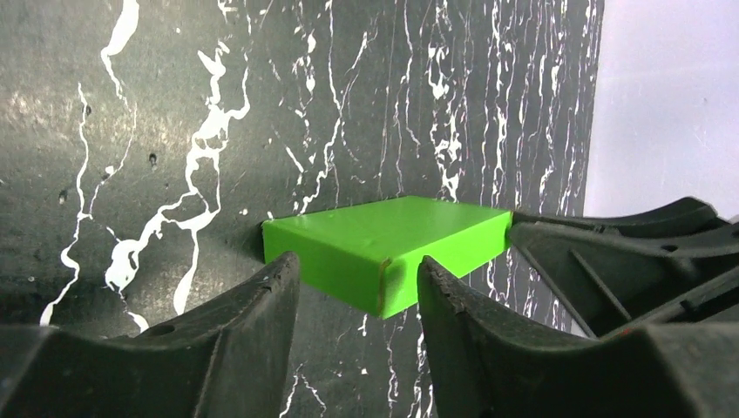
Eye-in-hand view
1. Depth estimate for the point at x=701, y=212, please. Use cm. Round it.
~23 cm.
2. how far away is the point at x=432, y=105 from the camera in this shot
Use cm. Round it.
~30 cm.
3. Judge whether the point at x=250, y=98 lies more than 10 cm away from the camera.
Yes.
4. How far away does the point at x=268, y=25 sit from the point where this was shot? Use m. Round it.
~0.19 m.
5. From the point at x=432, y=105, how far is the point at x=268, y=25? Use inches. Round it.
~6 in.
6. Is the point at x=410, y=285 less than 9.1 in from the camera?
Yes.
